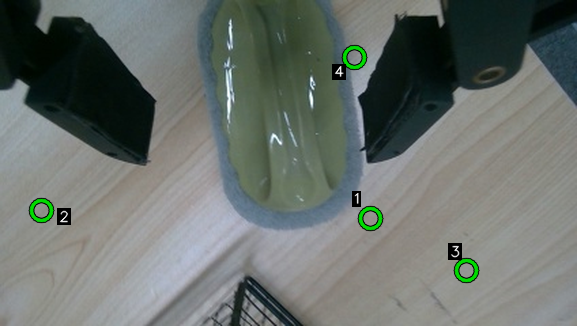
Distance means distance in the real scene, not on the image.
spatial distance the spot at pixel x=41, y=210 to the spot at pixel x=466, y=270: 27.1 centimeters.
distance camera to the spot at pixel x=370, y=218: 18.9 centimeters.
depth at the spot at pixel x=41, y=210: 17.7 centimeters.
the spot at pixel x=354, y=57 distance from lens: 17.6 centimeters.
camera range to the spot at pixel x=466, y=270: 19.5 centimeters.
